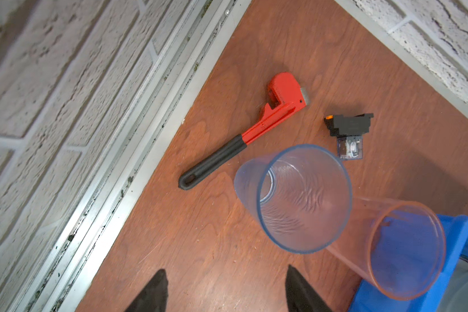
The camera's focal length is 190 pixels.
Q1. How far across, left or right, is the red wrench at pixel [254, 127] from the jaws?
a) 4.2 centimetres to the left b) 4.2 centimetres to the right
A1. b

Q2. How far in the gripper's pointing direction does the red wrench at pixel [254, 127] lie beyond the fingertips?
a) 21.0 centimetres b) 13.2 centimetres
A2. a

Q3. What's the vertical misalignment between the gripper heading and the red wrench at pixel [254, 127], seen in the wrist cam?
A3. 1.3 centimetres up

